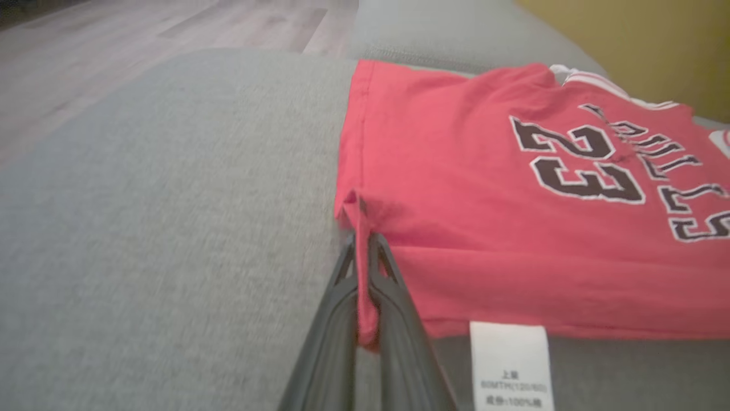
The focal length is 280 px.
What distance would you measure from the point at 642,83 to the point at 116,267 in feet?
2.785

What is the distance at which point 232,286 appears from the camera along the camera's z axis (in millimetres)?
132

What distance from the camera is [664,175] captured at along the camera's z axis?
205 millimetres

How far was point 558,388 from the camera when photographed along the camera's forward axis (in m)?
0.116

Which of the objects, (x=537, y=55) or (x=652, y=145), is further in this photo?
(x=537, y=55)

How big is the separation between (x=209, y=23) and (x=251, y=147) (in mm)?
1867

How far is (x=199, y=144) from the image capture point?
19.8 cm

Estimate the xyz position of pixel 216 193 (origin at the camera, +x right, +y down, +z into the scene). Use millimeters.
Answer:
(-88, -13, 167)

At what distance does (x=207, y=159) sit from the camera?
186 mm

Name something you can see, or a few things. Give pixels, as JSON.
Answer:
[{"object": "red hem", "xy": [365, 228]}]

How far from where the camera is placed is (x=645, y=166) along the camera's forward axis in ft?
0.690

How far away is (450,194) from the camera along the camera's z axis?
0.173 meters

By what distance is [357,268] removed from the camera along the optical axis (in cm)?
8.4

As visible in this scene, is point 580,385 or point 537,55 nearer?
point 580,385

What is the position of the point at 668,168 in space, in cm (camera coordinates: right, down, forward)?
(24.4, -3.7, 21.1)

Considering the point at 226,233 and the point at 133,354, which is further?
the point at 226,233

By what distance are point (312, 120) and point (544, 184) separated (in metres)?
0.178

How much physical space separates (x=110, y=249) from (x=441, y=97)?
0.266 meters
